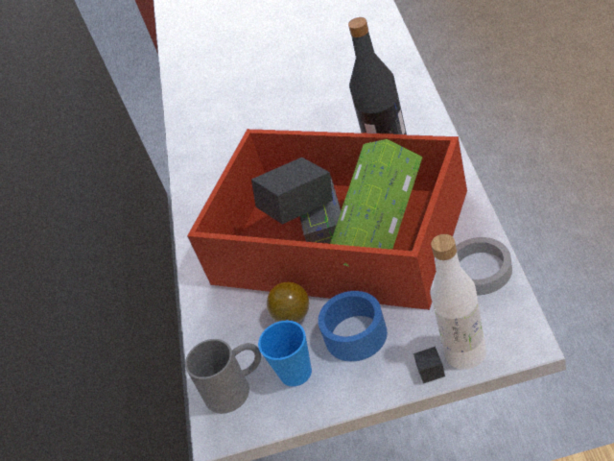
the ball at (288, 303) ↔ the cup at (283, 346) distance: 0.2 ft
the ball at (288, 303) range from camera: 4.6 ft
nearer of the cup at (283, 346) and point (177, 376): the cup at (283, 346)
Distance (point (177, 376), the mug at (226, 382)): 4.3 ft
